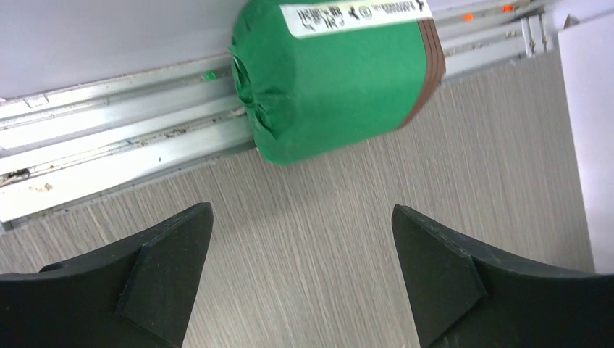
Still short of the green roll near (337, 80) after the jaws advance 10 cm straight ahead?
No

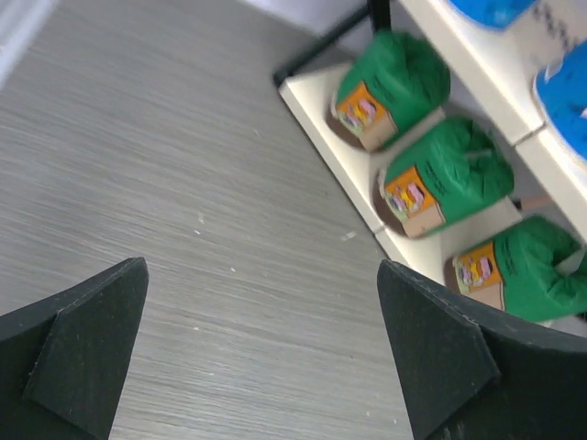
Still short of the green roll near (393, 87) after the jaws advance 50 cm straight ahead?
No

